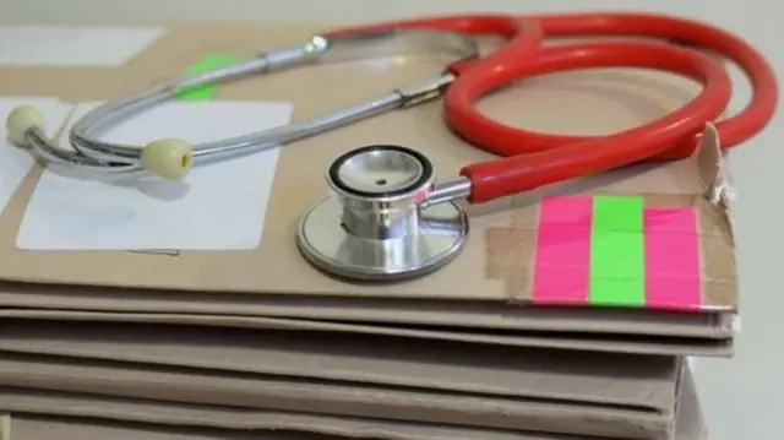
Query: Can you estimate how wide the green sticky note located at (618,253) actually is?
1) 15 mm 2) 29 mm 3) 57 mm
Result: 1
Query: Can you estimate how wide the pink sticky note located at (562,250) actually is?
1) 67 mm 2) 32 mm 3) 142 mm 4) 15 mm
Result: 4
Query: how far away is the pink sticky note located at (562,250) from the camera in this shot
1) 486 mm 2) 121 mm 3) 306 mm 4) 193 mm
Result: 1
